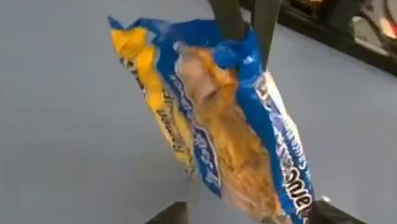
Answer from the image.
Depth aside, aligning with the blue-yellow packet @ x=222, y=130 needs a move of 12 millimetres left and 17 millimetres up.
Along the gripper's pointing direction, the blue-yellow packet @ x=222, y=130 lies ahead of the fingertips by 42 millimetres.
